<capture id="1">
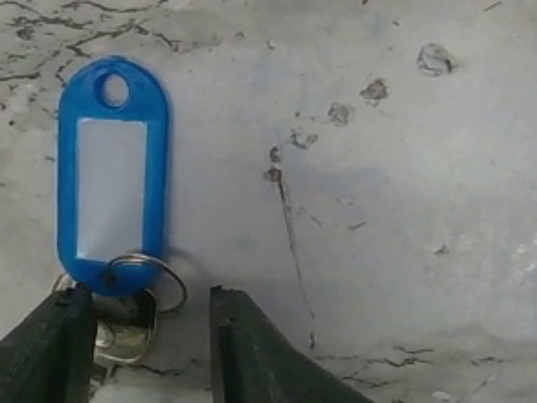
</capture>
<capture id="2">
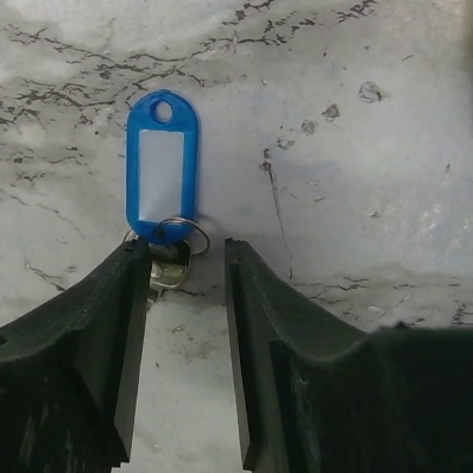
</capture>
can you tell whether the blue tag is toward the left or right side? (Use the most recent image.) left
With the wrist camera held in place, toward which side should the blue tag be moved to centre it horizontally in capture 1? right
